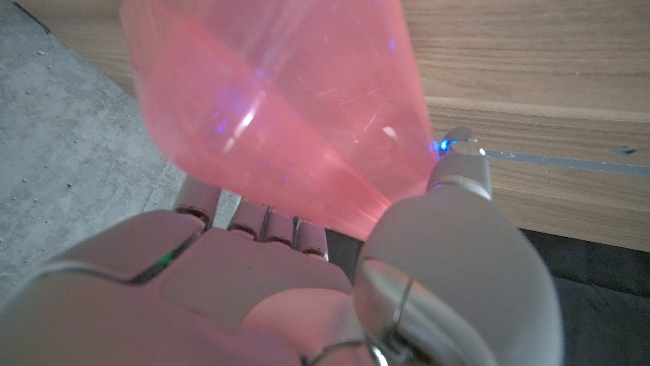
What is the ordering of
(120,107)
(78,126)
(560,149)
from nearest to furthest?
(560,149)
(78,126)
(120,107)

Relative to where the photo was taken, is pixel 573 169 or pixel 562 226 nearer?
pixel 573 169

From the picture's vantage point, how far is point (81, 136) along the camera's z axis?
0.33 metres

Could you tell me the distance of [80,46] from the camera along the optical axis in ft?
0.96

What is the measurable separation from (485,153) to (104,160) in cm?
55.4

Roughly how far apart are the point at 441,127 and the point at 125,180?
19.55 inches

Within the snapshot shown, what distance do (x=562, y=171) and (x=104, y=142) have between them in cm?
64.3

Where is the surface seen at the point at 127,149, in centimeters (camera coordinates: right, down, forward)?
(-33.6, -6.2, 39.2)

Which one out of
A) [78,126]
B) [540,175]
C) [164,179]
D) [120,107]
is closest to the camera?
[540,175]

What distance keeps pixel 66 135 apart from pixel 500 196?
656mm

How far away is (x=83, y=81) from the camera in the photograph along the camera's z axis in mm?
329

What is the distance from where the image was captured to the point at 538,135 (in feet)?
0.75

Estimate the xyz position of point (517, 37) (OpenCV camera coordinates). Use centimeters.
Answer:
(13.5, -9.6, 15.4)

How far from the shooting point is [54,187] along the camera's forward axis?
30.7 cm

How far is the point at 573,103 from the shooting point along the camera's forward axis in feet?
0.61

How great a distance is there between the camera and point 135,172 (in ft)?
1.33

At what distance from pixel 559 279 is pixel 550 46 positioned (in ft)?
1.92

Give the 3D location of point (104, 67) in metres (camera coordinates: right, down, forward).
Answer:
(-0.313, -0.161, 0.325)

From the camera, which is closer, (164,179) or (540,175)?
(540,175)

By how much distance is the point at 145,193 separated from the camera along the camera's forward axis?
1.389ft

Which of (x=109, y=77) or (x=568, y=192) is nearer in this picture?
(x=568, y=192)

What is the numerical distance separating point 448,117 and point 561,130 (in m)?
0.10

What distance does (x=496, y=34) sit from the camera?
0.511ft
